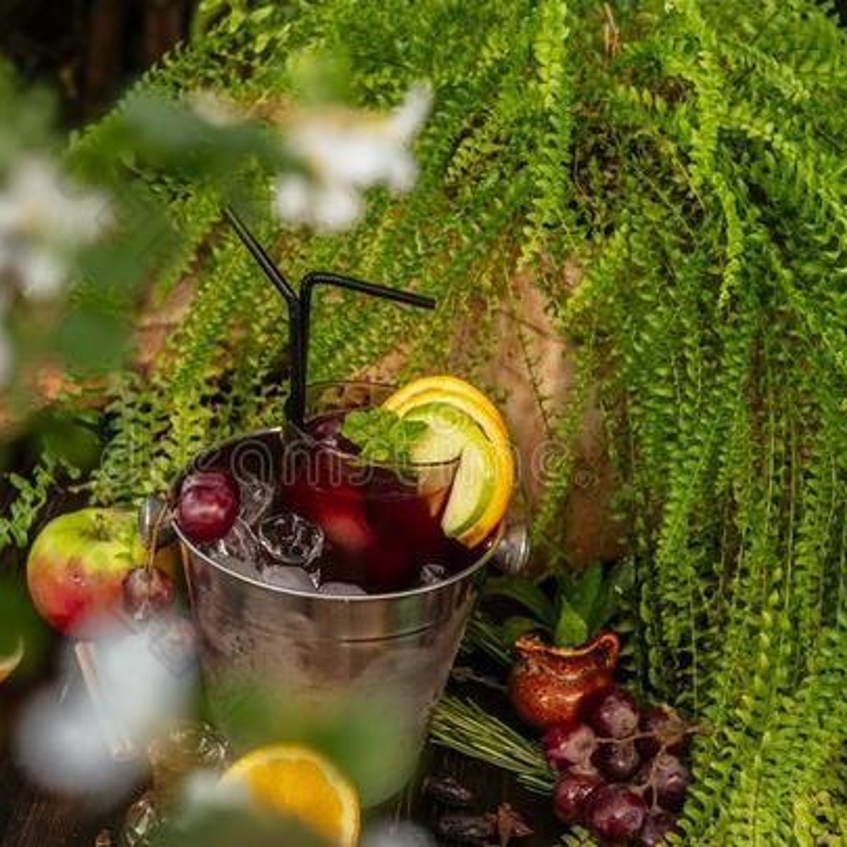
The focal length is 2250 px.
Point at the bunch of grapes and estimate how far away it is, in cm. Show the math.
Pixel: (620, 768)
Opposite edges: (597, 693), (643, 845)
Size in pixels = sqrt((643 - 597)**2 + (845 - 693)**2) = 159 px
Real size ~ 7.9 cm
Distance from the camera = focal length * real size / size in pixels = 2250 * 7.9 / 159 = 111.8 cm
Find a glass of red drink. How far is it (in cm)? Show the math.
Pixel: (367, 498)
Opposite edges: (308, 392), (427, 582)
Size in pixels = sqrt((427 - 308)**2 + (582 - 392)**2) = 224 px
Real size ~ 10.8 cm
Distance from the camera = focal length * real size / size in pixels = 2250 * 10.8 / 224 = 108.5 cm
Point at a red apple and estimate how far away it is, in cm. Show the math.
Pixel: (84, 565)
Opposite edges: (38, 611), (134, 519)
Size in pixels = sqrt((134 - 38)**2 + (611 - 519)**2) = 133 px
Real size ~ 7.1 cm
Distance from the camera = focal length * real size / size in pixels = 2250 * 7.1 / 133 = 120.1 cm
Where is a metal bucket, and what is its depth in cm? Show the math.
Pixel: (325, 643)
Opposite edges: (187, 576), (438, 693)
Size in pixels = sqrt((438 - 187)**2 + (693 - 576)**2) = 277 px
Real size ~ 13.3 cm
Distance from the camera = focal length * real size / size in pixels = 2250 * 13.3 / 277 = 108.0 cm
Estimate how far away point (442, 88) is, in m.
1.15
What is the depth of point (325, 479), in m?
1.09
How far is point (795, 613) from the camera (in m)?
1.11
